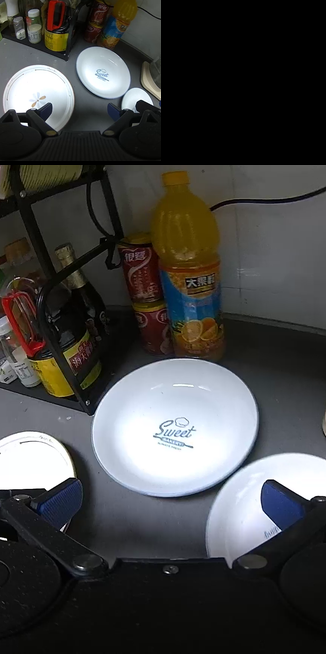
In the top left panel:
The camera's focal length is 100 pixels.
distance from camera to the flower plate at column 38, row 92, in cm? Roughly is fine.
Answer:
I'd estimate 27 centimetres.
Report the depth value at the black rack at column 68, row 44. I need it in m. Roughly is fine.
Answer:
Somewhere near 0.28 metres.
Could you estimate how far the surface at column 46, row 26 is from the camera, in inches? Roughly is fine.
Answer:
It's about 10 inches away.
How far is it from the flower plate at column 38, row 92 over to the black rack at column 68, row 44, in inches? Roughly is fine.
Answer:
Roughly 6 inches.
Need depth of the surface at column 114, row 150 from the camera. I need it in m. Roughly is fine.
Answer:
Somewhere near 0.04 metres.
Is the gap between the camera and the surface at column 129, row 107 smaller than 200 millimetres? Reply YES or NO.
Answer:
NO
